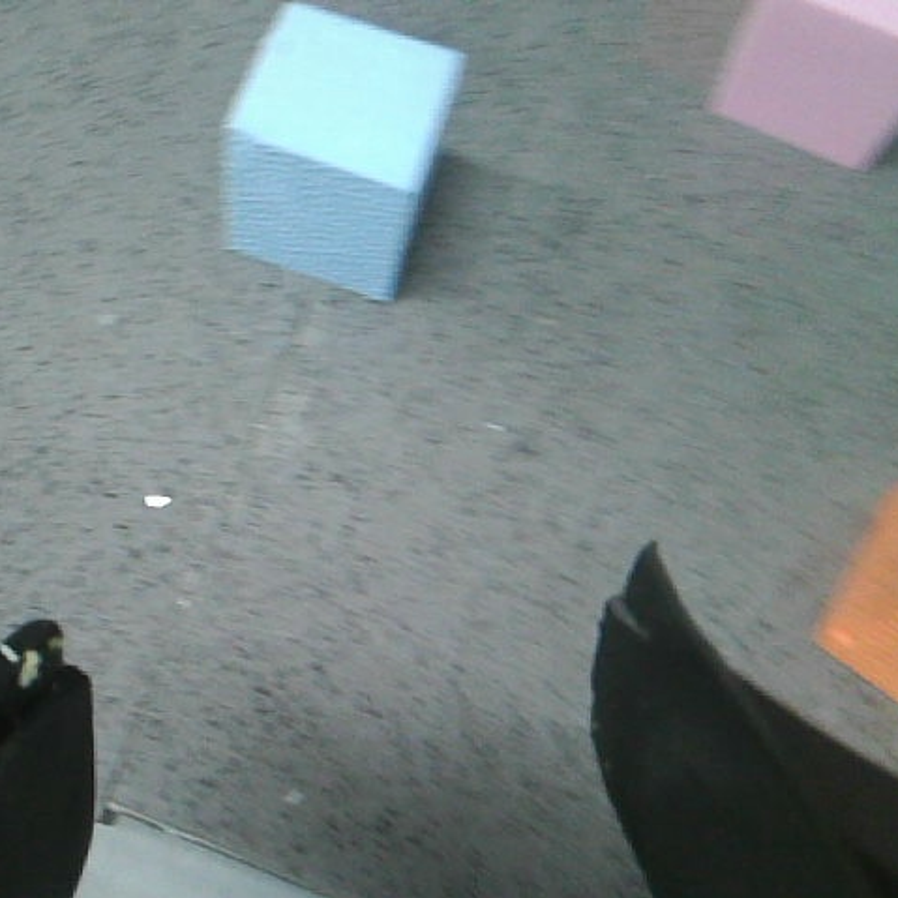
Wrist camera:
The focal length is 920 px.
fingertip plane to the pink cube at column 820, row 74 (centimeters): 27.3
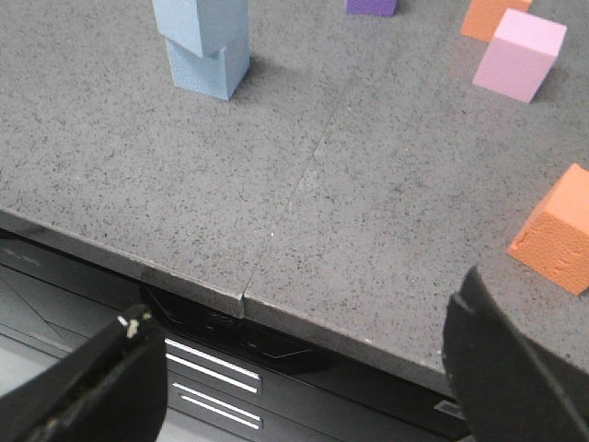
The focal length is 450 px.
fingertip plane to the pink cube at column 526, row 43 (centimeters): 37.2
